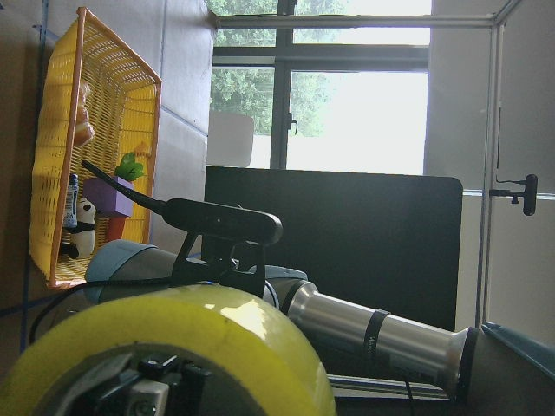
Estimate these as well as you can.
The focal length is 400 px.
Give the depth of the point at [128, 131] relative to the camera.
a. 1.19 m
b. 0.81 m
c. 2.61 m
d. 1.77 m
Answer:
b
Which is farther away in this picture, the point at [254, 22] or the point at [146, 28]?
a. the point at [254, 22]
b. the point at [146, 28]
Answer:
a
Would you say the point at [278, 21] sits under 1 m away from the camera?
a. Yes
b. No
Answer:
b
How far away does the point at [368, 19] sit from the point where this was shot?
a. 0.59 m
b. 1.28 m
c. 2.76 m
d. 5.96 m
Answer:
b
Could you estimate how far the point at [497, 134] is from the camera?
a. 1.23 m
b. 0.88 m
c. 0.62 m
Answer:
a
